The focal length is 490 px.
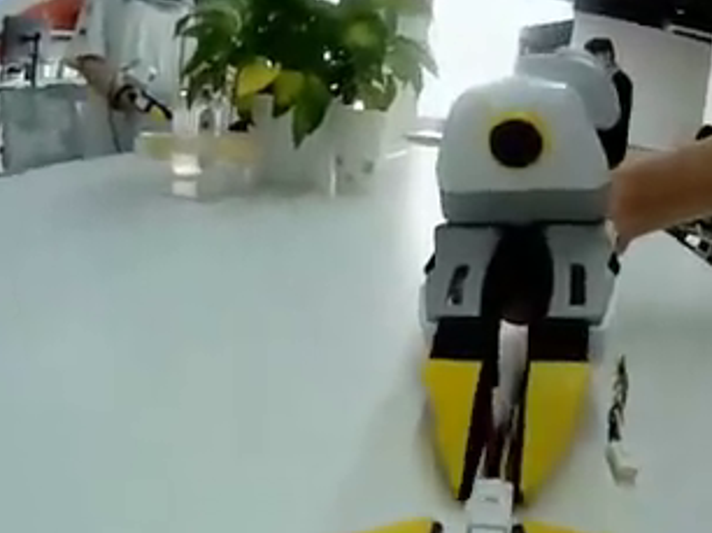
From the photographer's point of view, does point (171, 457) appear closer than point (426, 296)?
Yes

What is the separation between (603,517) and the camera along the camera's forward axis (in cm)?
13.0

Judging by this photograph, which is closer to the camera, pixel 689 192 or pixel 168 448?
pixel 168 448

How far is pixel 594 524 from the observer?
12.8 centimetres

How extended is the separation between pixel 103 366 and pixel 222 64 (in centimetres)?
49.7

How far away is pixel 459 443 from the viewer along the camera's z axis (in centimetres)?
14.8

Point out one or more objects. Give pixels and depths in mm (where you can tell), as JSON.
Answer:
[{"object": "white table", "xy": [50, 415]}, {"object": "white connectors", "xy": [489, 508], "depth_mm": 119}]

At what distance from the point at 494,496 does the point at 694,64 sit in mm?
5539

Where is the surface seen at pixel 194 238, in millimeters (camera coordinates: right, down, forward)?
(-145, -25, 421)

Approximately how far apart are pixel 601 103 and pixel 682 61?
5357 millimetres

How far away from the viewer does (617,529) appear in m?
0.124

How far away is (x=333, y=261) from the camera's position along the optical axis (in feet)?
1.252

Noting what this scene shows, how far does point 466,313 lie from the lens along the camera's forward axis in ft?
0.620

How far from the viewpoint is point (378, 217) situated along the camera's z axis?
0.538 metres

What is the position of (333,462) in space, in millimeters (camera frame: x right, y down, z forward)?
(-10, 67, 162)

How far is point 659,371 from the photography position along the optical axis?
0.744 feet

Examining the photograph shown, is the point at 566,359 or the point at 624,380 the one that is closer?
the point at 566,359

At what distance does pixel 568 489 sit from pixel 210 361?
16.5 centimetres
